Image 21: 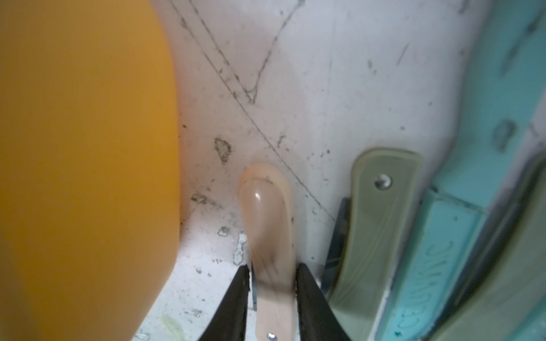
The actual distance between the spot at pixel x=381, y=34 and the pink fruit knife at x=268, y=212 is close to 7.0 cm.
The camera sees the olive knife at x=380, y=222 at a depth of 7.3 cm.
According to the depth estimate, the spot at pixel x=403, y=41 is 6.1 cm from the camera.
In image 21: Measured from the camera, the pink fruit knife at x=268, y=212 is 7.8 cm away.
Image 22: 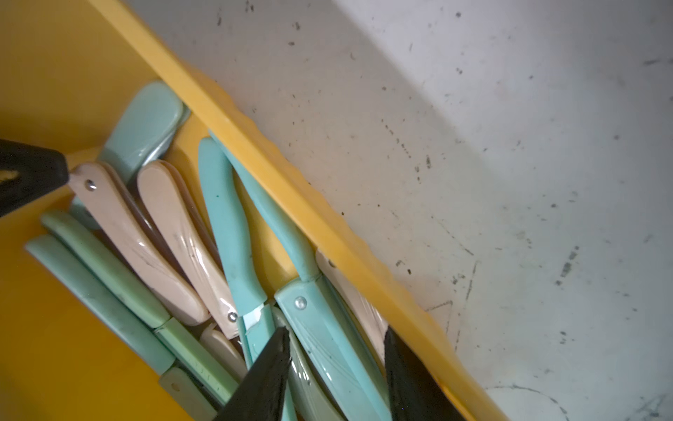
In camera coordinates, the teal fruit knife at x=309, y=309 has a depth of 12.3 cm.
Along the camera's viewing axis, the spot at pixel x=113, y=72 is 10.5 cm out.
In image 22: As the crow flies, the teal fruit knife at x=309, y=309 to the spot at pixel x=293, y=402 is 5.3 cm.
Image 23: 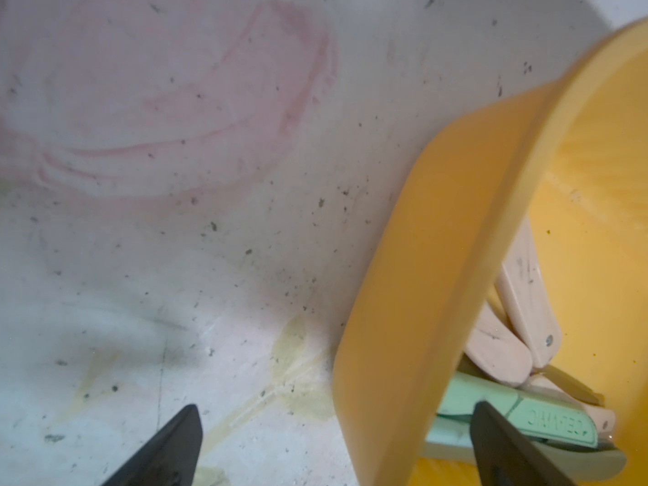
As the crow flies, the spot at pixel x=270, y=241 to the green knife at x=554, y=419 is 16.2 cm.
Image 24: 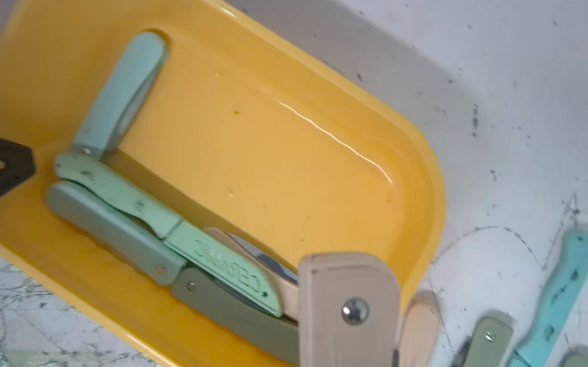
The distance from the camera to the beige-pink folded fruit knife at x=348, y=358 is 7.8 cm.
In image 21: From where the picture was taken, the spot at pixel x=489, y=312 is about 7.6 cm away.
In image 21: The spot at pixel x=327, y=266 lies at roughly 9.0 cm from the camera.
